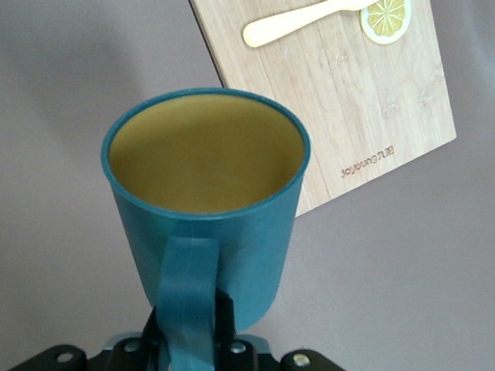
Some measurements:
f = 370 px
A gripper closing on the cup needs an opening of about 7.2 centimetres.
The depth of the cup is 20.5 centimetres.
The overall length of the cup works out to 11.5 centimetres.
